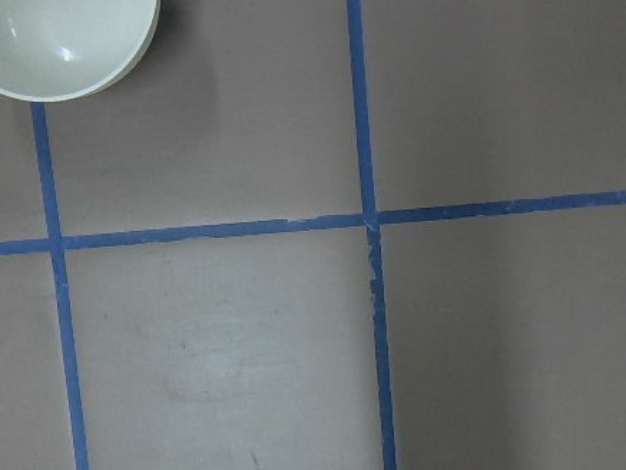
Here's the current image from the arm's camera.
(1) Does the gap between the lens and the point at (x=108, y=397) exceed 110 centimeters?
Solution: nope
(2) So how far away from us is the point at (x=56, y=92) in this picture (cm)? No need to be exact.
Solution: 46 centimeters
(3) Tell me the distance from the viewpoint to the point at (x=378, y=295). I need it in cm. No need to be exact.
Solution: 51 centimeters
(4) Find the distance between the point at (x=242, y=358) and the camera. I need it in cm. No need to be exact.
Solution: 51 centimeters
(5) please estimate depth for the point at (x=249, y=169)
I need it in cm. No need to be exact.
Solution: 50 centimeters
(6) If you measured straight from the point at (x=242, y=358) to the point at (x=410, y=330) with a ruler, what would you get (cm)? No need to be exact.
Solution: 13 centimeters
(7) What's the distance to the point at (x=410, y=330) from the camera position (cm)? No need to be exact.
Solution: 51 centimeters
